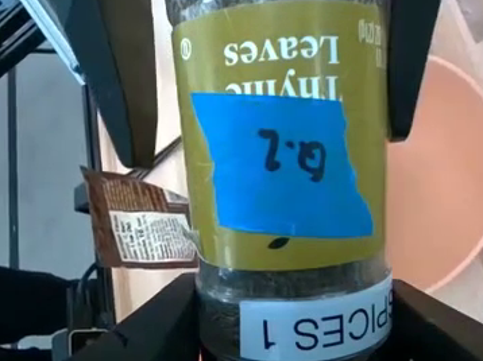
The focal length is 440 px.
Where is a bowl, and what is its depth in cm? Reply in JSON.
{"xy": [455, 179], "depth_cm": 26.3}
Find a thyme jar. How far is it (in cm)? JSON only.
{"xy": [279, 166], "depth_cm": 7.4}
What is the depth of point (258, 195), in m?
0.075
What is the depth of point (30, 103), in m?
2.136
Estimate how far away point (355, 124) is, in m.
0.076
